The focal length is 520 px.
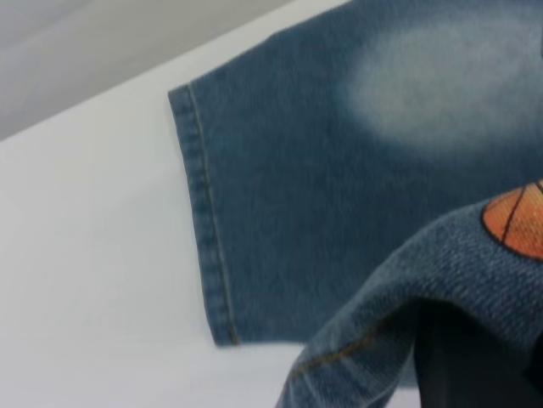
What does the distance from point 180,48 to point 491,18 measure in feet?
0.740

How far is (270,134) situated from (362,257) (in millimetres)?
106

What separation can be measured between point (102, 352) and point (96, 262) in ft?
0.201

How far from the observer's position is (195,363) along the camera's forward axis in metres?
0.329

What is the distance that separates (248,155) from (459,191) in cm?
13.9

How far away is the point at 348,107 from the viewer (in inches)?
13.78

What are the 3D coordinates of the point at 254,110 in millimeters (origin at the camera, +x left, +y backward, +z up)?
(16, -365, 70)

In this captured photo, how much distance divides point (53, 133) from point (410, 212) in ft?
0.893

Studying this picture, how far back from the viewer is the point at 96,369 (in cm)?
34.1

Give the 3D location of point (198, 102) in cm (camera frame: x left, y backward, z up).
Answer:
(5.7, -37.7, 7.8)

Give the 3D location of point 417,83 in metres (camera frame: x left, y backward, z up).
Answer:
(-0.093, -0.346, 0.084)

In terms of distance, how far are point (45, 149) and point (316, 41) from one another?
0.716ft

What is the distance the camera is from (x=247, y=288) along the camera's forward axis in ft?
1.091

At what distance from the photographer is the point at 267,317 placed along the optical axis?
325mm

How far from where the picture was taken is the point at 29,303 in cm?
36.4

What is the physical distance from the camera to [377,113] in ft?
1.133

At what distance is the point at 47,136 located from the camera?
0.402 meters

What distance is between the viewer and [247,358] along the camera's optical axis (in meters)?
0.323
